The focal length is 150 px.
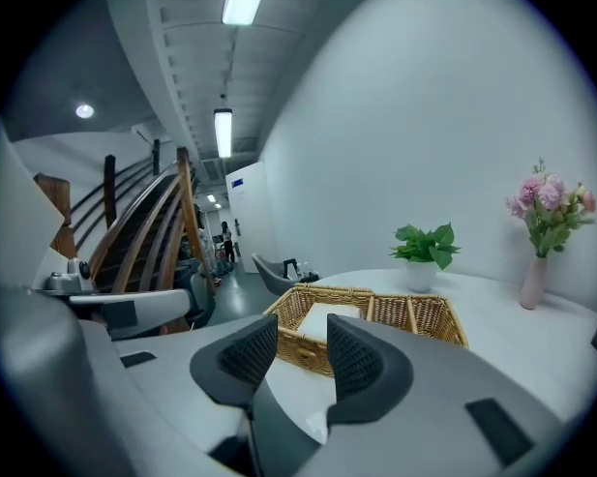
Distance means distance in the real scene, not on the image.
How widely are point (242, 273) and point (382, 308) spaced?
3.353 metres

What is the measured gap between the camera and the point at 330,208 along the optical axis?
102.1 cm

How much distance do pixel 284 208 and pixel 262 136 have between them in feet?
4.784

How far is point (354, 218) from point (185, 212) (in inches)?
92.49

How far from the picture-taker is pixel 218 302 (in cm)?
203.5

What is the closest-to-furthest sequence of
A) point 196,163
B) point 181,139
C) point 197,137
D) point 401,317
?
point 401,317, point 181,139, point 197,137, point 196,163

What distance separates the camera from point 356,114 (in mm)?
613

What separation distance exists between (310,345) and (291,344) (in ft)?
0.121

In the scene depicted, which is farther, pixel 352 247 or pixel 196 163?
pixel 196 163

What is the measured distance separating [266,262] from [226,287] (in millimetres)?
1874

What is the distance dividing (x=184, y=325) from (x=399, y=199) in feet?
6.344

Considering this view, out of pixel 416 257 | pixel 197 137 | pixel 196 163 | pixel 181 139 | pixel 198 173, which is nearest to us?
pixel 416 257

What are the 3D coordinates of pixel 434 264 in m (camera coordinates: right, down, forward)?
(0.360, 0.067, 0.298)

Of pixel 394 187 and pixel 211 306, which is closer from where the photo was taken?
pixel 394 187

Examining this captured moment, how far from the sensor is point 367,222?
0.747 meters

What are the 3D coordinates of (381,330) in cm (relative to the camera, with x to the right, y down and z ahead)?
(4.8, 5.3, 6.9)

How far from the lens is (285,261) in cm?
135.5

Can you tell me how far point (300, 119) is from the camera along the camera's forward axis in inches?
42.88

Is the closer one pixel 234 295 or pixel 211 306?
pixel 211 306

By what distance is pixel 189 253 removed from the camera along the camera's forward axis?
2099mm

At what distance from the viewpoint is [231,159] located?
2.684 meters

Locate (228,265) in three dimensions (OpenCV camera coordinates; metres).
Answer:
(-1.790, 0.689, 3.522)

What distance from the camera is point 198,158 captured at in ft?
7.852
